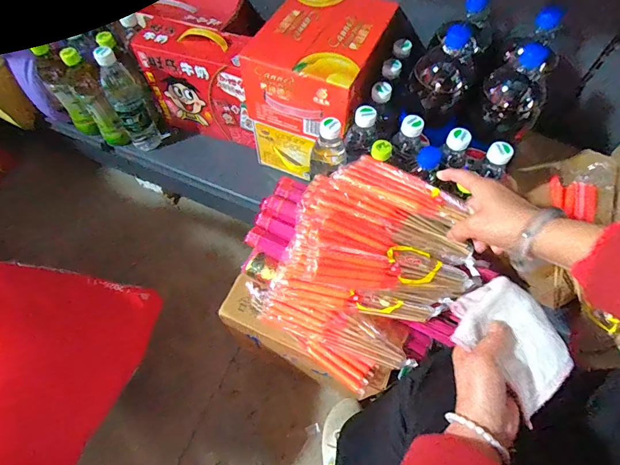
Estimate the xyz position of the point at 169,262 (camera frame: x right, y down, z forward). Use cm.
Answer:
(-40.2, 8.6, 104.7)

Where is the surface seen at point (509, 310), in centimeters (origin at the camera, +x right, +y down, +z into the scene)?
(22.2, 8.7, 40.6)

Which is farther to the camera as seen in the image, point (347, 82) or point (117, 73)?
point (117, 73)

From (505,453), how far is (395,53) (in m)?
0.635

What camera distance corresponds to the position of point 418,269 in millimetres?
523

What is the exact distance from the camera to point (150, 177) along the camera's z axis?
104.0 centimetres

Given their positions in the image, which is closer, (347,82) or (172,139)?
(347,82)

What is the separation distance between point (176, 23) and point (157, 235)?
584 millimetres

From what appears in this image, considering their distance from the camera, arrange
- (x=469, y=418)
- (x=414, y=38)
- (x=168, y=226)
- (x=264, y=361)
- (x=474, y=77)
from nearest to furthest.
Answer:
(x=469, y=418) < (x=474, y=77) < (x=414, y=38) < (x=264, y=361) < (x=168, y=226)

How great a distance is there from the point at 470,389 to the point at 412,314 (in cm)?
19.3

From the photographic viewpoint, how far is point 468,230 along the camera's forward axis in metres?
0.397

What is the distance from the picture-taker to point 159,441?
2.648 feet

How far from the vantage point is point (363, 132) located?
2.040 ft

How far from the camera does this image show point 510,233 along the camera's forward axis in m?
0.362

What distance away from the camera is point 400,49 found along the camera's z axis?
67.7 centimetres

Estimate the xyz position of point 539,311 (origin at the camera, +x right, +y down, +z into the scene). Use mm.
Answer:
(256, 88, 409)

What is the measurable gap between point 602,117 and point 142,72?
90.7cm

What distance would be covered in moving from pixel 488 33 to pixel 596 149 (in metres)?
0.291

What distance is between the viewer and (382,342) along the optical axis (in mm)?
564

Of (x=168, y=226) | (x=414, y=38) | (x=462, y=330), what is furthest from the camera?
(x=168, y=226)

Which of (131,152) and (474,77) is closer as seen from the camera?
(474,77)

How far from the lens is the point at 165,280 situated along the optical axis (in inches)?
40.17

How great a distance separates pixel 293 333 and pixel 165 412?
18.06 inches
